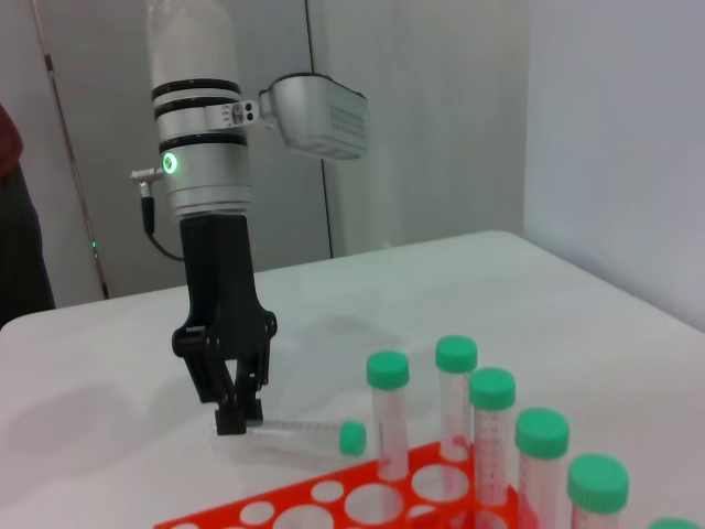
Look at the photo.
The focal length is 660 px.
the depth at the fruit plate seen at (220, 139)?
not in view

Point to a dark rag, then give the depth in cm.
not in frame

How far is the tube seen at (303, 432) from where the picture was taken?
approx. 47 centimeters

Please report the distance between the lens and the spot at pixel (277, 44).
approx. 201 centimeters

